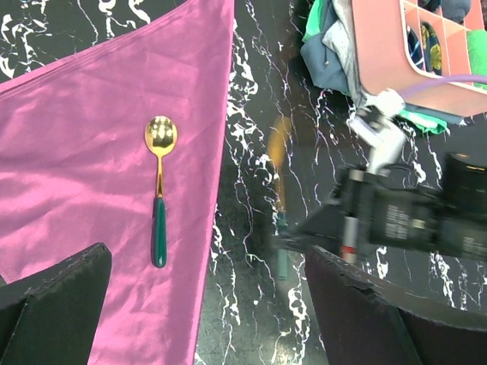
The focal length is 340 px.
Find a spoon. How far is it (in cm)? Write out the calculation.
Pixel: (159, 136)
Edges: (161, 116), (161, 266)
Size in the image = 266 - 116 = 150 px
Actual size ≈ 18.7 cm
Distance = focal length * actual size / size in the image = 340 * 18.7 / 150 = 42.4 cm
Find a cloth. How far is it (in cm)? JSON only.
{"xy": [47, 167], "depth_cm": 36.8}
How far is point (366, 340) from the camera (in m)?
0.093
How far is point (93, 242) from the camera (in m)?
0.372
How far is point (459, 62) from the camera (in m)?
0.524
